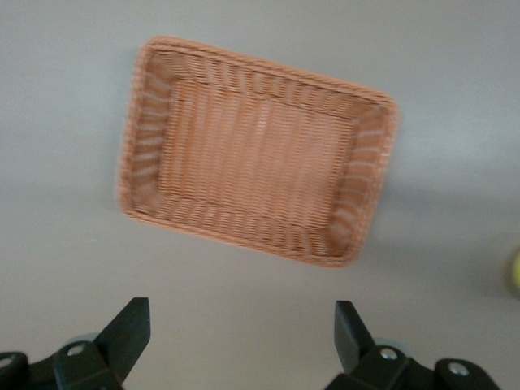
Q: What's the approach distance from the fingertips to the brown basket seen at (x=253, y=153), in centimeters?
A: ~31.9 cm
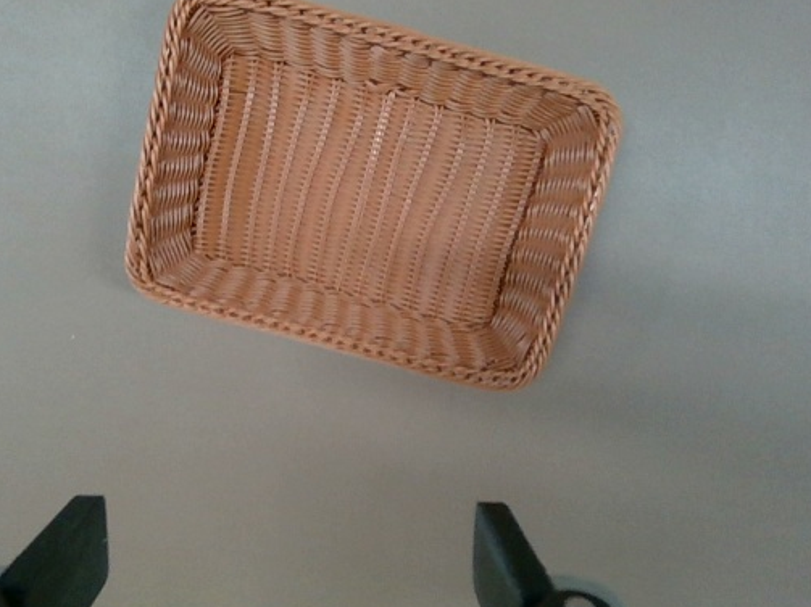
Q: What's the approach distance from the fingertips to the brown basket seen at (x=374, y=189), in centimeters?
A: ~37.9 cm
